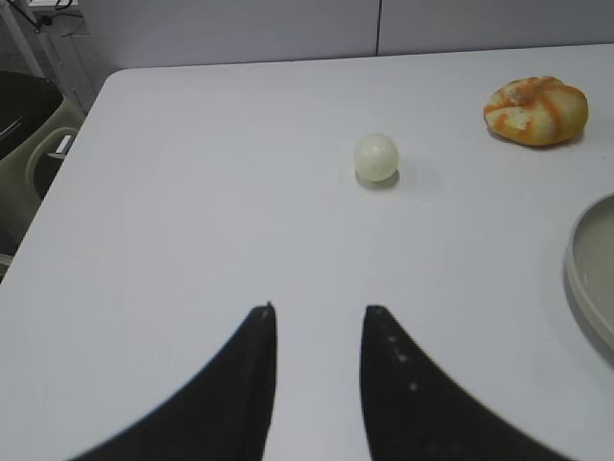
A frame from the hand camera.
<question>Depth reading at the spot at pixel (589,397) (inches)? Digits only.</question>
<answer>12.7</answer>
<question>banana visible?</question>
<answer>nope</answer>
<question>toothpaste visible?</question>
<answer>nope</answer>
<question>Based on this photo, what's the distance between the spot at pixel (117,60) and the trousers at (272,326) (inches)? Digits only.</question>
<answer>can't see any trousers</answer>
<question>Find a pale ball. Give the pixel, then the depth in inches.</question>
<answer>(376,157), 17.6 inches</answer>
<question>How far off is the bread roll from whoever took this picture (inches)? Digits only.</question>
<answer>19.0</answer>
